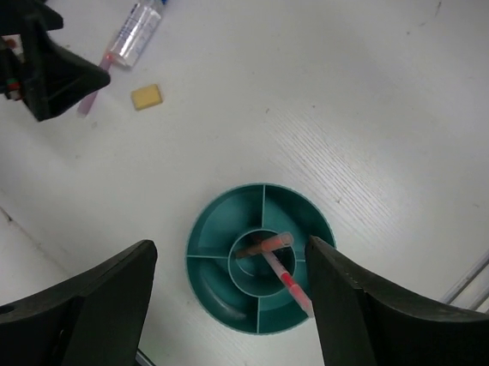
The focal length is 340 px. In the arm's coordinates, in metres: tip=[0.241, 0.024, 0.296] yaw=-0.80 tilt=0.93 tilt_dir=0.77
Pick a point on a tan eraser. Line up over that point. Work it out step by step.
Tan eraser: pixel (147, 97)
Going straight down, the gripper lands at: (237, 231)
Error right in the image ≈ -0.109 m
Error up in the image ≈ 0.166 m
Image right, in the arm's axes = (cos(yaw), sin(yaw)) = (cos(-0.80), sin(-0.80)) = (0.697, -0.717)
Image up, in the arm's axes = (-sin(yaw), cos(yaw)) = (0.717, 0.697)
Move = error right · image right + error up · image up = -0.109 · (0.697, -0.717) + 0.166 · (0.717, 0.697) = (0.043, 0.194) m
New position = tip + move = (0.241, 0.024) + (0.043, 0.194) = (0.284, 0.218) m
Length of the move = √(0.043² + 0.194²) = 0.199 m
Lined up before moving (within 0.02 m)? 0.199 ≥ 0.02, so no
